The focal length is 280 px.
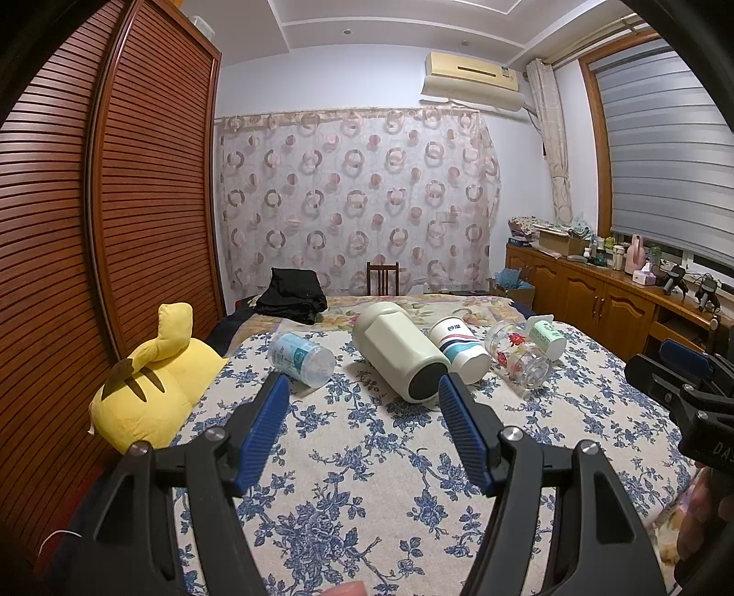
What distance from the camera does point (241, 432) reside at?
7.5 cm

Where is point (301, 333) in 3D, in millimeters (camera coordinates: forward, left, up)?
(503, 116, -52)

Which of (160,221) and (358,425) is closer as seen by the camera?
(358,425)

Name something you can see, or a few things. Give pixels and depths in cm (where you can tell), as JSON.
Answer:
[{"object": "small green cup", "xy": [546, 338], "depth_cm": 37.1}, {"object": "white striped cup", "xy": [459, 350], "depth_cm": 34.4}, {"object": "chair", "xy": [382, 278], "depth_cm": 220.0}, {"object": "slatted wooden wardrobe", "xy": [115, 206]}, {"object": "clear blue-printed cup", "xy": [302, 356]}, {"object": "yellow plush toy", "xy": [156, 385], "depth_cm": 46.9}]

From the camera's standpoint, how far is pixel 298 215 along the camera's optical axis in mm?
2023

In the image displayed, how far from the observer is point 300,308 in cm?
123.7

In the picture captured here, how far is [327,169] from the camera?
6.327 ft

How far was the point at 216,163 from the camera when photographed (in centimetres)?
183.1

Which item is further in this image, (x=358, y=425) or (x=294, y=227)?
(x=294, y=227)

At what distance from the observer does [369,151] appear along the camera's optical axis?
1.90 m

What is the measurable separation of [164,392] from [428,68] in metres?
2.50

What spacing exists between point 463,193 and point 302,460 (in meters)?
2.20

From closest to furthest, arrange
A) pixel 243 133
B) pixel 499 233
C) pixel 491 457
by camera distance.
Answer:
pixel 491 457, pixel 243 133, pixel 499 233

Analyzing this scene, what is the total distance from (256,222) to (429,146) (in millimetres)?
1460

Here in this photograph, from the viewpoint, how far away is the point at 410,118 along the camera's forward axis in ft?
5.96

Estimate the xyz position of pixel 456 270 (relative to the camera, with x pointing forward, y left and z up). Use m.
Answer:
(2.185, -0.739, 0.274)

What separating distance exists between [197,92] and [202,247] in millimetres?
728

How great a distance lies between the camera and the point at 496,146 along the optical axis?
1880 millimetres
